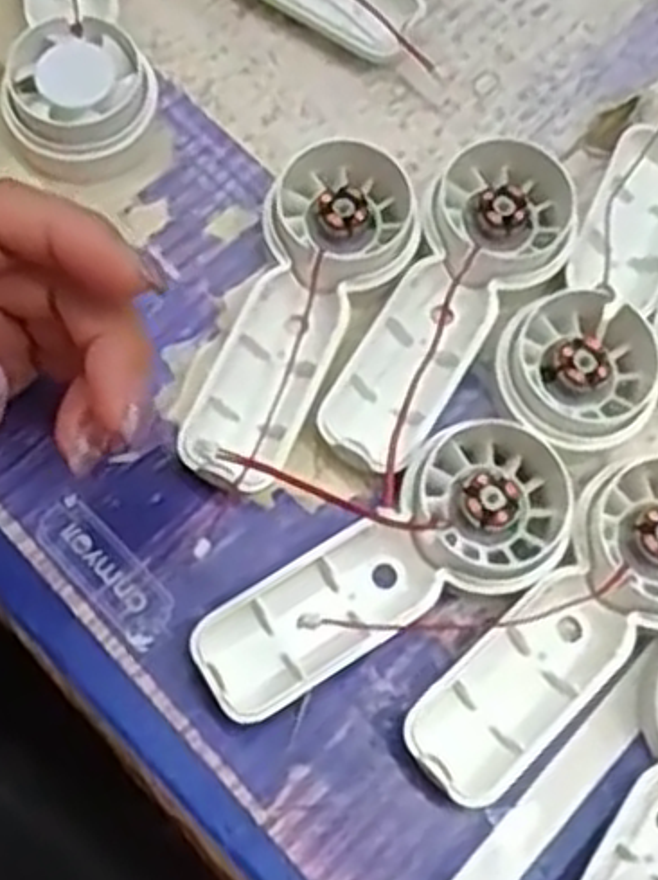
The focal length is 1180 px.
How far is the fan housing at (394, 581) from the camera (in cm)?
32.3
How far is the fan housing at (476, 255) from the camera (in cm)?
35.8
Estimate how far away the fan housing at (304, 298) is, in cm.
35.2
